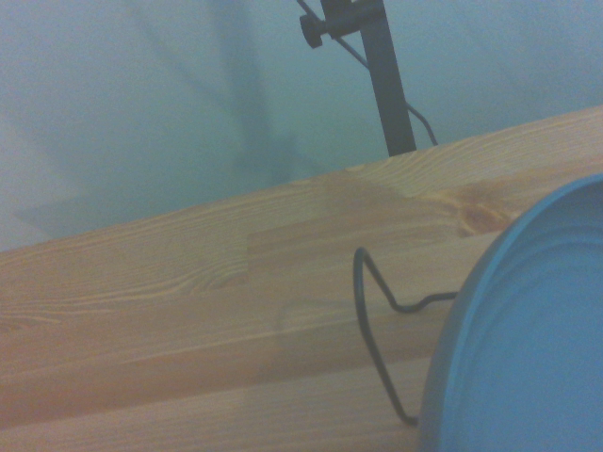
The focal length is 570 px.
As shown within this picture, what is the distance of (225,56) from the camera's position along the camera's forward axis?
72.3cm

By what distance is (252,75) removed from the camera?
2.465 feet

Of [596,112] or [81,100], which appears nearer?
[596,112]

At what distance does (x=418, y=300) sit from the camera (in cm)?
38.4

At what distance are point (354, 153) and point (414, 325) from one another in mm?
544

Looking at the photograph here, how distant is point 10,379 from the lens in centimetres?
45.0

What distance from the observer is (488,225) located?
394 mm

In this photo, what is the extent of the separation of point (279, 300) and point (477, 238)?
0.145 m

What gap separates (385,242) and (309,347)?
0.303ft

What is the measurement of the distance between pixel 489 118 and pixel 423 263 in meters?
0.511

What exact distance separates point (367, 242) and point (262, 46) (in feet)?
1.290

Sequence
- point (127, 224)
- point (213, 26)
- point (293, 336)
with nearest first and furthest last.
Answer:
1. point (293, 336)
2. point (127, 224)
3. point (213, 26)

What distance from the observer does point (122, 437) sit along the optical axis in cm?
39.7

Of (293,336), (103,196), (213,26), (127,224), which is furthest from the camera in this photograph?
(103,196)

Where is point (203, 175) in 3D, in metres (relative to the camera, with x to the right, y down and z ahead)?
(-0.155, -0.080, 0.908)

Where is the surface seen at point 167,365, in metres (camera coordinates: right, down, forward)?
(-0.097, 0.101, 0.415)

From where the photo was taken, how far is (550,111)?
83.2cm

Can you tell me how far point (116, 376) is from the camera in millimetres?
423

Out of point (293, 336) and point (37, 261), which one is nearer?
point (293, 336)

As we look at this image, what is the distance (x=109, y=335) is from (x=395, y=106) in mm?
308

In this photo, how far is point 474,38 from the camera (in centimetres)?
71.7

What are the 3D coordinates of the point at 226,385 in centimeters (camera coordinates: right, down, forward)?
(-5.1, 11.0, 39.5)

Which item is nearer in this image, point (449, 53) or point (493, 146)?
point (493, 146)
